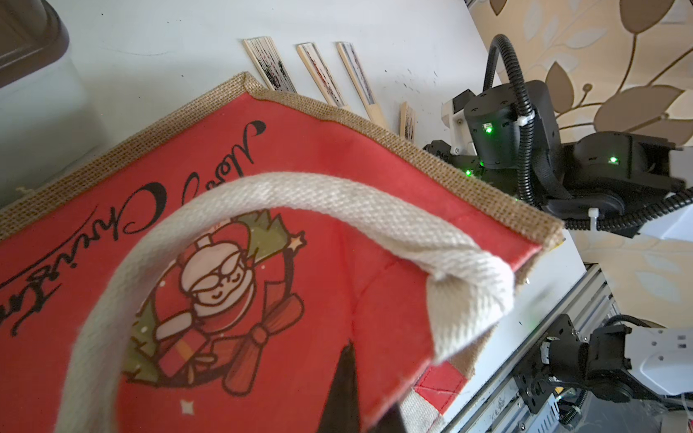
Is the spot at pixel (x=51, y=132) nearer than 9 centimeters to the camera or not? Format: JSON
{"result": false}

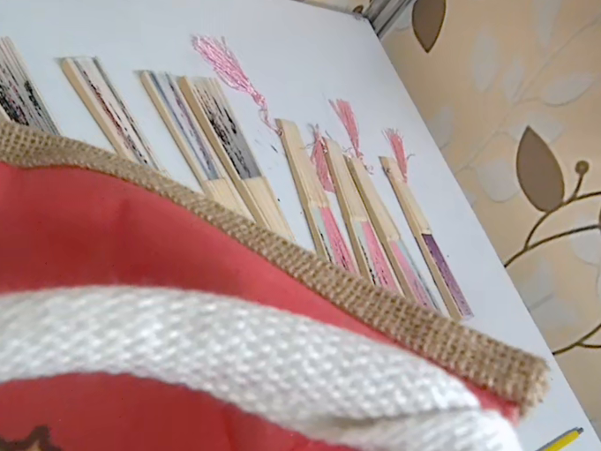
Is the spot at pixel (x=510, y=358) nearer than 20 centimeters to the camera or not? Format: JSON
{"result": true}

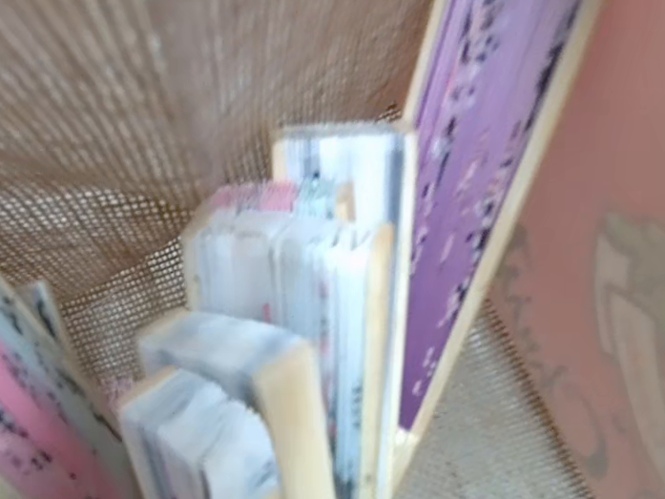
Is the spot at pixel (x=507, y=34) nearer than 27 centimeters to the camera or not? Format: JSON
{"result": true}

